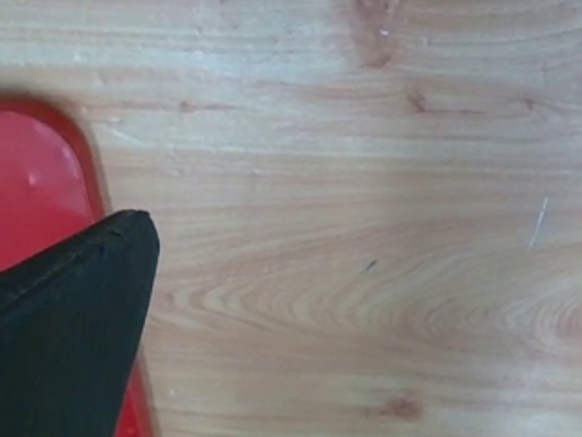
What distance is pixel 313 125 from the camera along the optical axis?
0.265 metres

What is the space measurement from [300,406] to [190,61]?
0.517 feet

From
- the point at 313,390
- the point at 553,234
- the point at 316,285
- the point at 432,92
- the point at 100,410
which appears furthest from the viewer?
the point at 313,390

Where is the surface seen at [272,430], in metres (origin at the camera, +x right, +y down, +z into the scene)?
(-0.006, 0.089, 0.349)

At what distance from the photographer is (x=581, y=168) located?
0.870ft

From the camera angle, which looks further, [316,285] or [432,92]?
[316,285]

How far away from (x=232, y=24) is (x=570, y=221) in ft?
0.451

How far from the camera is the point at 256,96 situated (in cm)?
26.1

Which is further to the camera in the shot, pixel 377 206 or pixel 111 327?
pixel 377 206

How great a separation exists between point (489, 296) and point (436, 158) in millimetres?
65

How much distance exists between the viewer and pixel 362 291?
303 mm

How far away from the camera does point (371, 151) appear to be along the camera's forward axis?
26.9 centimetres

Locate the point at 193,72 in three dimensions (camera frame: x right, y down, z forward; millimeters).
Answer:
(-31, -47, 258)

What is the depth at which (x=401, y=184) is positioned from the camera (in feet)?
0.903

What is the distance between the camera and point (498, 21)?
0.238 meters

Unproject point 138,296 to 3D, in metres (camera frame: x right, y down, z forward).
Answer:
(-0.026, 0.013, 0.147)

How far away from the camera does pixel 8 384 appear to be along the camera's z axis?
0.100 metres

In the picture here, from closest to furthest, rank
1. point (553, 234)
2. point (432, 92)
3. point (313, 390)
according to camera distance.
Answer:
point (432, 92) < point (553, 234) < point (313, 390)

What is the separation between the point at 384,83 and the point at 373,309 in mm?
95

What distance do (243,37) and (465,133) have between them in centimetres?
8.0

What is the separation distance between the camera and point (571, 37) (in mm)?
239

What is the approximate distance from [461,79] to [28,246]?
0.167 meters

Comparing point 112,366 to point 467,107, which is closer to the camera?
point 112,366
